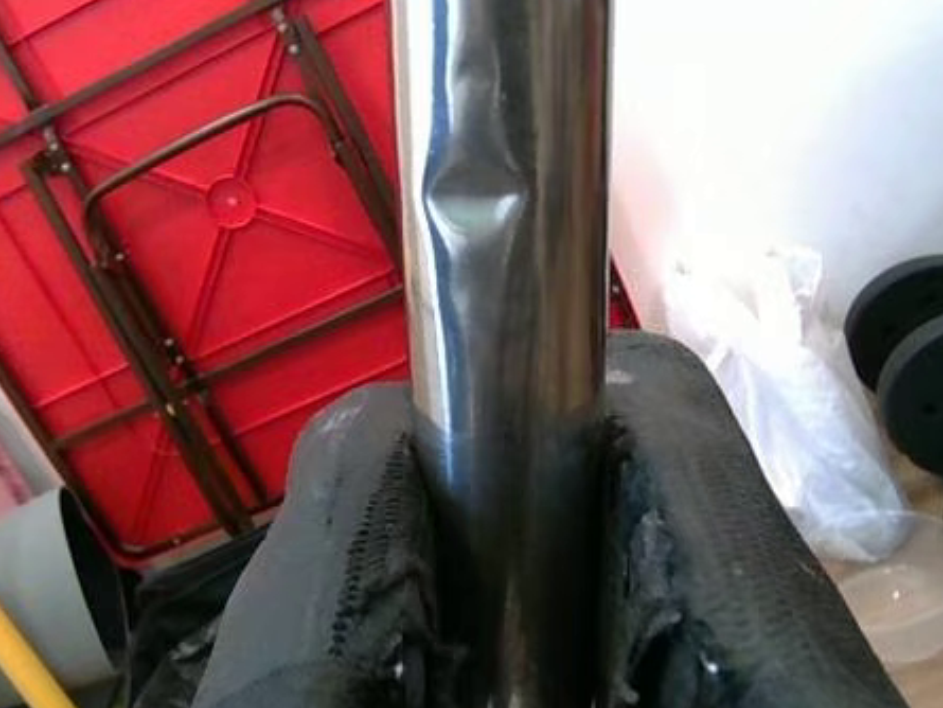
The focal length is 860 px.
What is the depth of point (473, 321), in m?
0.068
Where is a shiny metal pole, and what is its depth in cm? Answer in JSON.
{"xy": [526, 399], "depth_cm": 6.9}
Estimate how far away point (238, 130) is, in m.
1.100
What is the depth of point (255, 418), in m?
1.211
